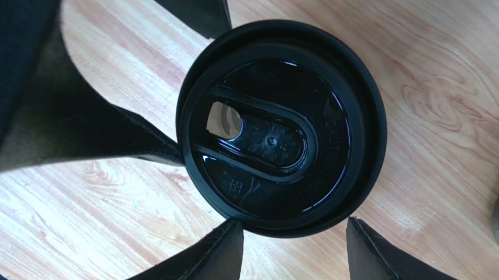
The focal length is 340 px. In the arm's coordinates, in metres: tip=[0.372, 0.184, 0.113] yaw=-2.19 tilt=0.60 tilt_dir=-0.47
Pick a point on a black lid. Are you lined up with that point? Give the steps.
Black lid: at (283, 171)
Spot straight below the gripper: (292, 224)
Offset right in the picture ≈ -0.002 m
Offset up in the picture ≈ 0.027 m
Picture right, in the arm's axes = (cos(yaw), sin(yaw)) = (cos(-2.19), sin(-2.19)) = (-0.580, -0.814)
Picture up, in the arm's axes = (-sin(yaw), cos(yaw)) = (0.814, -0.580)
Move = offset right · picture right + offset up · picture up = -0.002 · (-0.580, -0.814) + 0.027 · (0.814, -0.580) = (0.023, -0.014) m
New position = tip + move = (0.372, 0.184) + (0.023, -0.014) = (0.395, 0.170) m
Length of the move = √(0.023² + (-0.014)²) = 0.027 m
Lined up (within 0.02 m)? 0.027 ≥ 0.02, so no
